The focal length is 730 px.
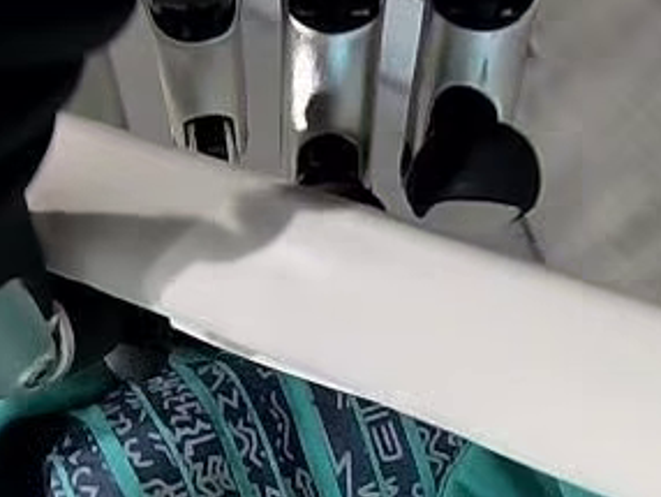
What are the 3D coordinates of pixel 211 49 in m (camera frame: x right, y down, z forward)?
(-0.019, -0.031, 0.119)

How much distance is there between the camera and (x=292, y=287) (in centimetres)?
9.9

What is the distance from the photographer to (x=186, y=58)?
0.119 m

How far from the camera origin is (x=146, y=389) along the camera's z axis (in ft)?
0.459

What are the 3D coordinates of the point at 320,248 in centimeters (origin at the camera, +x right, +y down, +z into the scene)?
(-0.2, 0.0, 9.9)

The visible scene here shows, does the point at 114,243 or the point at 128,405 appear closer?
the point at 114,243

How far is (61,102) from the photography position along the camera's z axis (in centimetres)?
7.3

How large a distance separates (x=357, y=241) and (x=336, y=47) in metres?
0.037

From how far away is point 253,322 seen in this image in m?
0.099

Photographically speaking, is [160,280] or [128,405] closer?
[160,280]

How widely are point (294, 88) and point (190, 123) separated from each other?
1.9 centimetres

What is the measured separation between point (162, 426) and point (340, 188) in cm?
5.7

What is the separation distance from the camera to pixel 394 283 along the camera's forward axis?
97 millimetres

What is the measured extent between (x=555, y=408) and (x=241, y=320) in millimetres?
42

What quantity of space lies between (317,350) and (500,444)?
2.7 cm

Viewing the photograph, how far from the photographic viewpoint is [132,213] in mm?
102

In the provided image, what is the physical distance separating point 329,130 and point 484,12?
3.4 centimetres

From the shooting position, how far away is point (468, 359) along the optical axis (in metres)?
0.094

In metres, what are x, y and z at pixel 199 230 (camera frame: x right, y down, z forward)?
(-0.018, -0.003, 0.101)

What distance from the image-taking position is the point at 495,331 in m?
0.094
